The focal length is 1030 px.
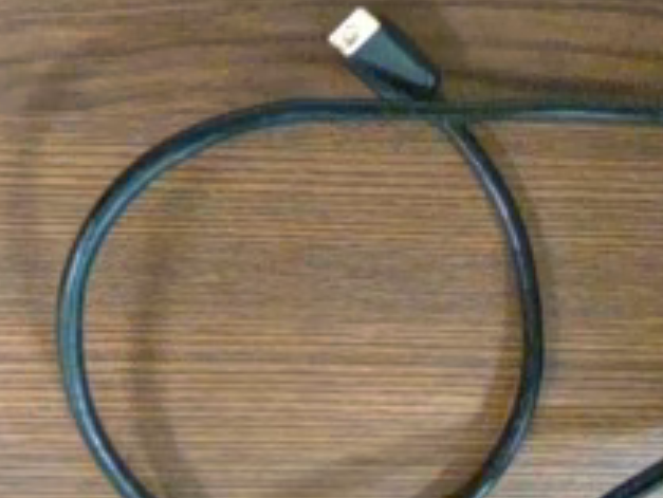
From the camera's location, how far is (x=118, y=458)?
259 millimetres

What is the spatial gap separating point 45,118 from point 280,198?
2.44 inches

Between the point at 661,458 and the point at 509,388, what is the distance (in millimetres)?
45

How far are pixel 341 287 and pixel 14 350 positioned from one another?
3.26 inches

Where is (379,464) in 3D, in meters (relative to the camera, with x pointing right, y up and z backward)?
(0.012, -0.055, -0.267)

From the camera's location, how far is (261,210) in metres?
0.26

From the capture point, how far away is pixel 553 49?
265 millimetres

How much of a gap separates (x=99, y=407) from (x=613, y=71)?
6.19 inches

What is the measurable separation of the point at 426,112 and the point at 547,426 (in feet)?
0.28

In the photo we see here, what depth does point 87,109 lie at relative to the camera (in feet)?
0.84

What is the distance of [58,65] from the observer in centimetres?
25.5

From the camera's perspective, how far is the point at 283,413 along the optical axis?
0.26m

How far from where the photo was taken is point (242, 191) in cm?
26.1

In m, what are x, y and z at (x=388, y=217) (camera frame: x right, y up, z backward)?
(0.015, 0.008, -0.264)

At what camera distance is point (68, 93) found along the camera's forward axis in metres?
0.26

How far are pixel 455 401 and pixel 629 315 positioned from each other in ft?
0.17

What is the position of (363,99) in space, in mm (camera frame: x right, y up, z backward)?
(8, 38, -260)

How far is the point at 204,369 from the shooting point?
10.32 inches
